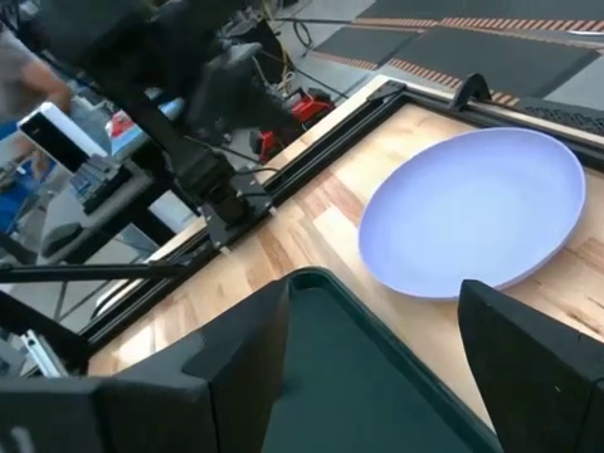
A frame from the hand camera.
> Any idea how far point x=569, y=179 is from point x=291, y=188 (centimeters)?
44.0 centimeters
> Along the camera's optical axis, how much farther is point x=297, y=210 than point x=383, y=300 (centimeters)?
22.8 centimeters
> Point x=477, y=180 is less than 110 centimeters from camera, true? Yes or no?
Yes
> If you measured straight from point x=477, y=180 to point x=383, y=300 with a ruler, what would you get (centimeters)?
19.3 centimeters
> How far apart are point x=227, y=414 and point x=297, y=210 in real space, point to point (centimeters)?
61.6 centimeters
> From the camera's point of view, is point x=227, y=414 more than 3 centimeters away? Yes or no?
Yes
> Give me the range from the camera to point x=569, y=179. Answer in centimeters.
40.0 centimeters
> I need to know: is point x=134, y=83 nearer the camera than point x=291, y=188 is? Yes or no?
Yes
